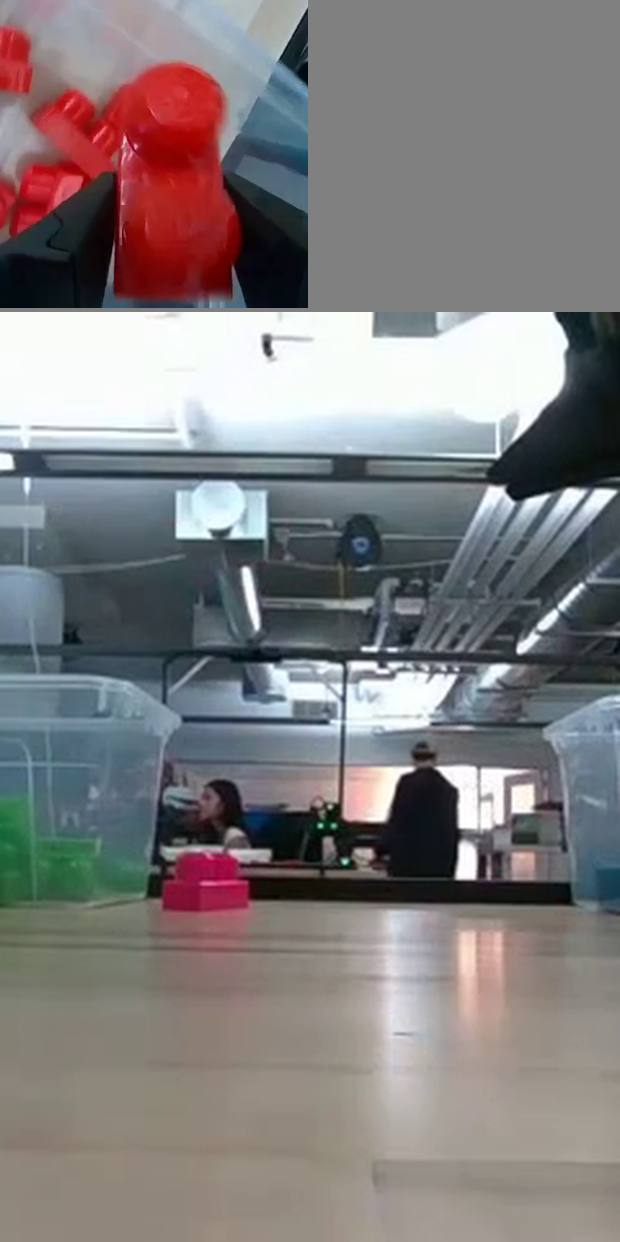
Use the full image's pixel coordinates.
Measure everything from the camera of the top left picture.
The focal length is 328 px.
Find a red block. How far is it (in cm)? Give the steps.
Position in the image: (174, 184)
Edges: (118, 183), (222, 181)
Size in pixels = √((222 − 118)² + (183 − 181)²) = 104 px
Actual size ≈ 2.7 cm
Depth = focal length × actual size ÷ size in pixels = 328 × 2.7 ÷ 104 = 8.5 cm
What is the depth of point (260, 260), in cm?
7.5
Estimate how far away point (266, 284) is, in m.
0.072
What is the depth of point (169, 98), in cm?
8.2
